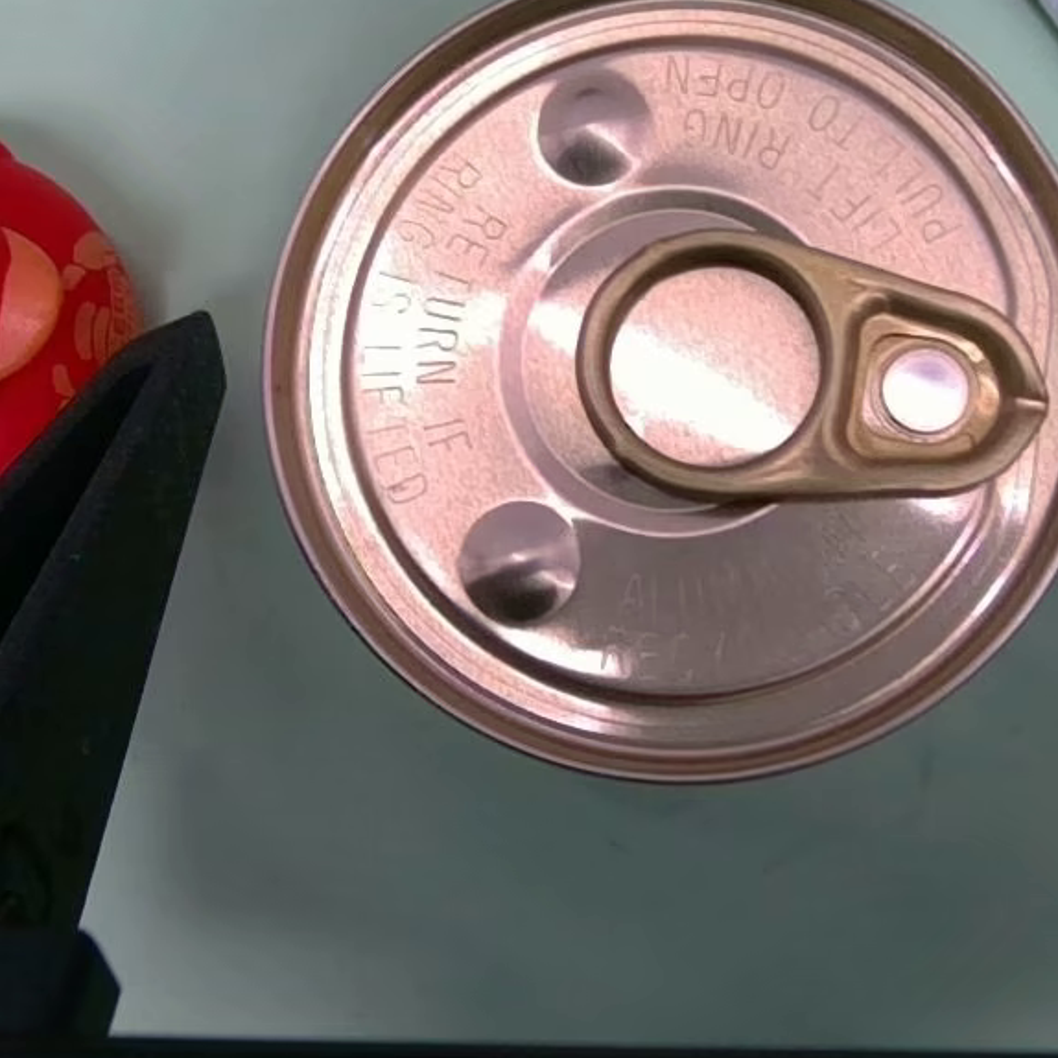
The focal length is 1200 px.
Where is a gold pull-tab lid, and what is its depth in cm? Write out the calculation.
Position in the image: (929, 406)
Endpoints: (577, 364), (1036, 364)
Apparent span = 1036 - 577 = 459 px
Physical span ≈ 3.6 cm
Distance from the camera = focal length * physical span / apparent span = 1200 * 3.6 / 459 = 9.4 cm
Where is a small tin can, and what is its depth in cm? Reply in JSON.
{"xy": [692, 369], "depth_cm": 9.7}
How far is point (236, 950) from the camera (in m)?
0.127
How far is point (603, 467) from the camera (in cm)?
9.8
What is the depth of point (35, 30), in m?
0.148
